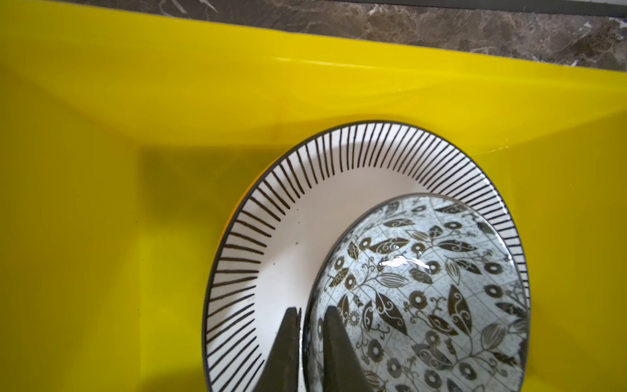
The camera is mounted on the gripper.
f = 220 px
Tell me how far into the scene the spot at column 177, row 325 sits, measured from the camera. No need to be exact.
15 centimetres.

The spot at column 308, row 31 to the spot at column 177, row 325, how far? No need to be exact.
24 centimetres.

Range to the spot at column 281, row 183? No need to be exact.
12 centimetres.

How far away from the viewer does the spot at column 453, row 263 sit? No need to be exact.
13 centimetres.

Which is further off, the spot at column 112, row 369 or the spot at column 56, row 194?
The spot at column 112, row 369.

which of the spot at column 308, row 31 and the spot at column 484, row 331 does the camera see from farther away
The spot at column 308, row 31.

